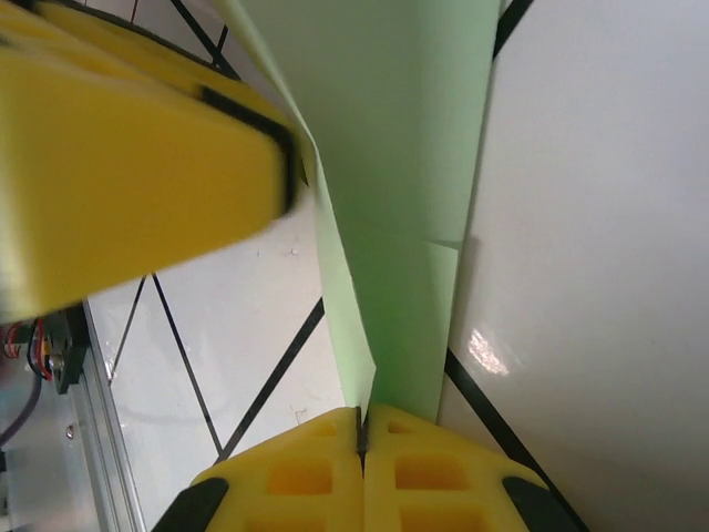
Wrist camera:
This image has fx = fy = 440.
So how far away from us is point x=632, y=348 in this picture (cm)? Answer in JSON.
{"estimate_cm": 6.3}

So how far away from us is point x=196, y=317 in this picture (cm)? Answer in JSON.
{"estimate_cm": 16.9}

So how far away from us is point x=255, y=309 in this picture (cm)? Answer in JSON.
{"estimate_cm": 13.8}

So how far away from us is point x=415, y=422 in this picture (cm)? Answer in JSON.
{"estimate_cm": 8.0}

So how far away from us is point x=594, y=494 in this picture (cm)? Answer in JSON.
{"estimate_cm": 6.7}

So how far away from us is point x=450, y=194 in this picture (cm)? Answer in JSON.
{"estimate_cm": 8.1}

